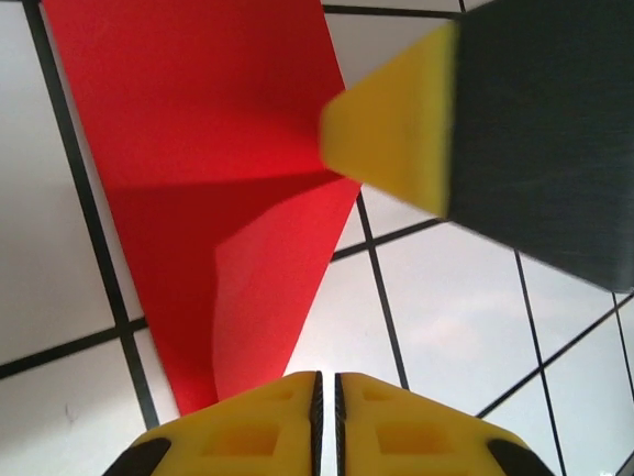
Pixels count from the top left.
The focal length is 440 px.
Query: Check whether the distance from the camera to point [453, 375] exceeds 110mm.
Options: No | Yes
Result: Yes
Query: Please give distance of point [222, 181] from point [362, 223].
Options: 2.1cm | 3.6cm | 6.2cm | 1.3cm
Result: 6.2cm
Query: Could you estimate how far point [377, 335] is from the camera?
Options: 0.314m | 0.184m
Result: 0.184m
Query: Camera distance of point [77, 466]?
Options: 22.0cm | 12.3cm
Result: 12.3cm
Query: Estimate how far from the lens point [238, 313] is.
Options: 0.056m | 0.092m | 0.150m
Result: 0.150m
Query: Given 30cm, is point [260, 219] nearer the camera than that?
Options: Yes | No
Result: Yes
